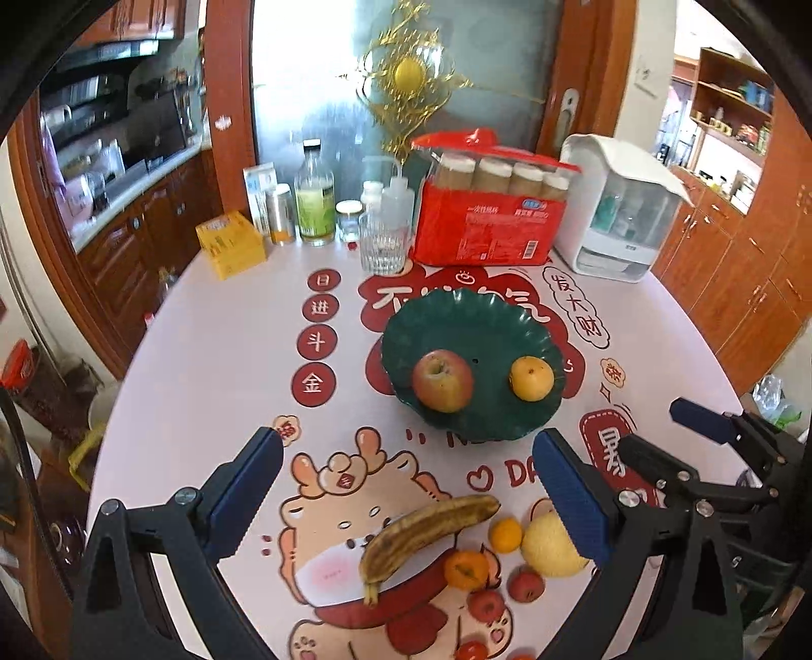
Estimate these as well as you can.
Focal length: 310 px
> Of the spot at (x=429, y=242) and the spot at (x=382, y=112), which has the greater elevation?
the spot at (x=382, y=112)
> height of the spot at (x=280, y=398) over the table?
0.0 cm
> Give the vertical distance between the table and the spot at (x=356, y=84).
30.3 cm
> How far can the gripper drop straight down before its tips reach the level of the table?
18.9 cm
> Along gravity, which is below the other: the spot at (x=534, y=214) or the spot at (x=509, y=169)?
the spot at (x=534, y=214)
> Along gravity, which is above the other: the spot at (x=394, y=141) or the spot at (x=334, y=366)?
the spot at (x=394, y=141)
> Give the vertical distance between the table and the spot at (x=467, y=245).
5.0 cm
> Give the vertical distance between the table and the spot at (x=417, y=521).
3.5 cm
